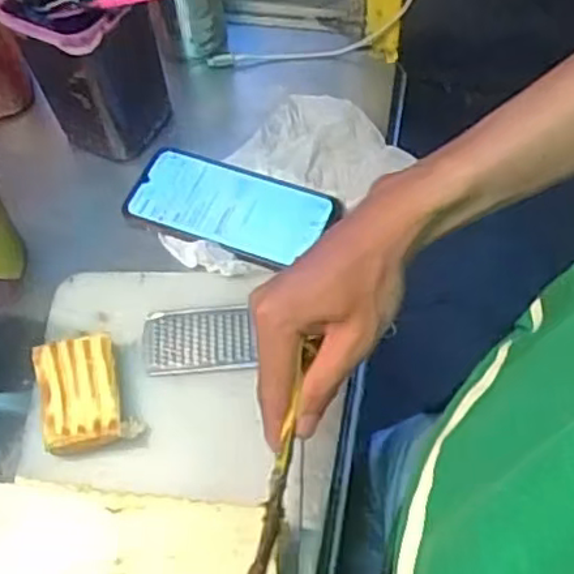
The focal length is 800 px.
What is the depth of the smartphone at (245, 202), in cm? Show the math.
Edges: (136, 181), (320, 238)
Physical size across the view ~ 15.9 cm
Size in pixels = sqrt((320 - 136)**2 + (238 - 181)**2) = 193 px
Distance = focal length * physical size / size in pixels = 800 * 15.9 / 193 = 65.9 cm
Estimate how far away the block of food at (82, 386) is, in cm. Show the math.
Edges: (71, 337), (86, 450)
Physical size across the view ~ 8.0 cm
Size in pixels = sqrt((86 - 71)**2 + (450 - 337)**2) = 114 px
Distance = focal length * physical size / size in pixels = 800 * 8.0 / 114 = 56.1 cm
